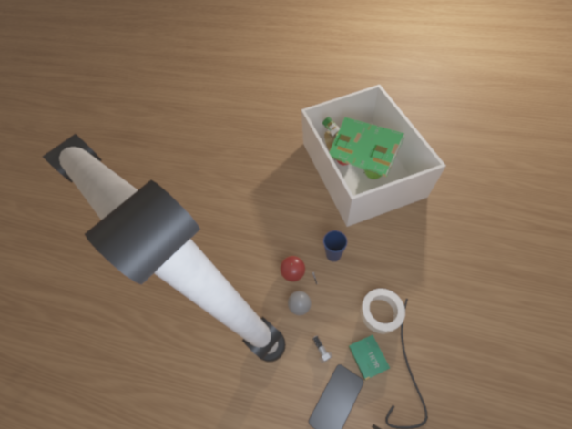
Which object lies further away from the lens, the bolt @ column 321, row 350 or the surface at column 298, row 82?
the surface at column 298, row 82
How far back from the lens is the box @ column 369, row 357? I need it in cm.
79.2 centimeters
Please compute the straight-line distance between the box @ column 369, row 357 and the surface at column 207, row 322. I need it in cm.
46.4 centimeters
